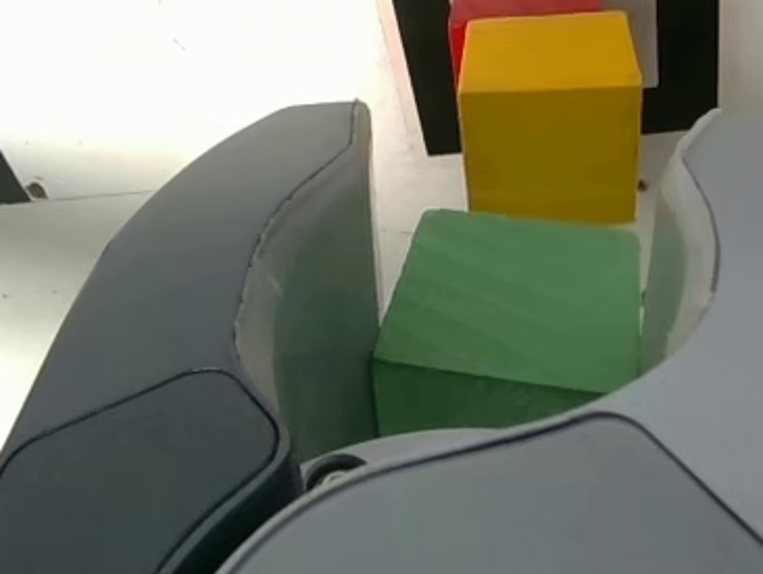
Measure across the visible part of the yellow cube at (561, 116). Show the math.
Actual span ≈ 3.9 cm
Edge pixels: (461, 116), (638, 116)
Apparent span = 638 − 461 = 177 px
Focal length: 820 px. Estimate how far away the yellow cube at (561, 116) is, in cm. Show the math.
Depth = focal length × actual span / apparent span = 820 × 3.9 / 177 = 18.1 cm
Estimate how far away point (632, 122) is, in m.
0.181
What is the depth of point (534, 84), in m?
0.182
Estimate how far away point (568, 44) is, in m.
0.192
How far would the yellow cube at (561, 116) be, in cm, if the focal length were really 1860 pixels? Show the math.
Depth = focal length × actual span / apparent span = 1860 × 3.9 / 177 = 41.0 cm
